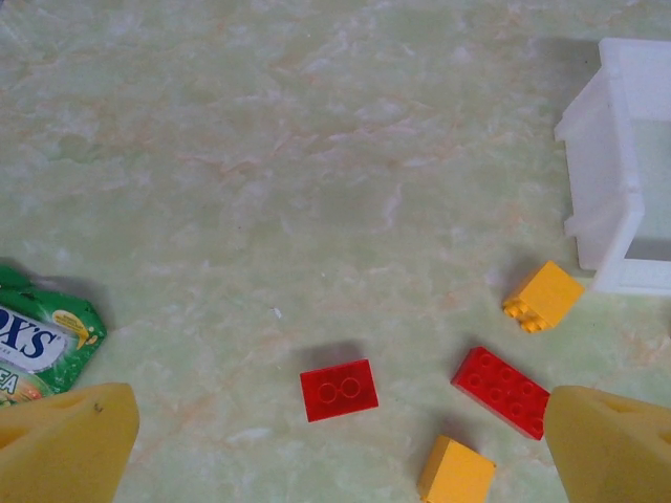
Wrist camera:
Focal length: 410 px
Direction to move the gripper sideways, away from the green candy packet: right.
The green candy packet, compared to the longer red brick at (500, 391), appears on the left side in the image.
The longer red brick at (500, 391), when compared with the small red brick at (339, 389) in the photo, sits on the right.
